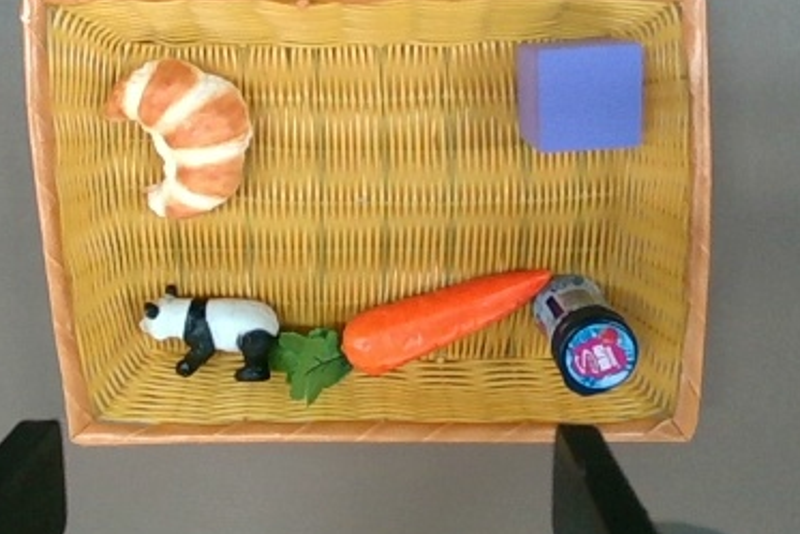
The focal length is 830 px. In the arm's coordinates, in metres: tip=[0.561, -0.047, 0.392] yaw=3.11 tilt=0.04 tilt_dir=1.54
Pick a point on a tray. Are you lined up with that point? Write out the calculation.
Tray: at (376, 215)
Where the gripper would land: (345, 178)
Error right in the image ≈ 0.020 m
Error up in the image ≈ -0.025 m
Image right, in the arm's axes = (cos(yaw), sin(yaw)) = (cos(3.11), sin(3.11)) = (-1.000, 0.032)
Image up, in the arm's axes = (-sin(yaw), cos(yaw)) = (-0.032, -1.000)
Move = error right * image right + error up * image up = 0.020 * (-1.000, 0.032) + (-0.025) * (-0.032, -1.000) = (-0.019, 0.026) m
Target = tip + move = (0.561, -0.047) + (-0.019, 0.026) = (0.542, -0.021) m
Length of the move = sqrt((-0.019)^2 + 0.026^2) = 0.032 m
Lined up (within 0.02 m)? 0.032 >= 0.02, so no
